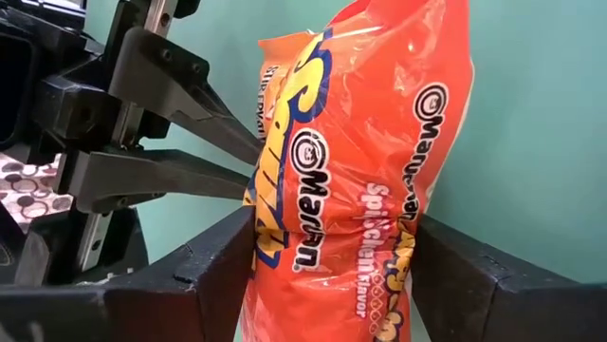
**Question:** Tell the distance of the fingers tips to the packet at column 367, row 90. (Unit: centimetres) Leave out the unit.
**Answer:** 5.3

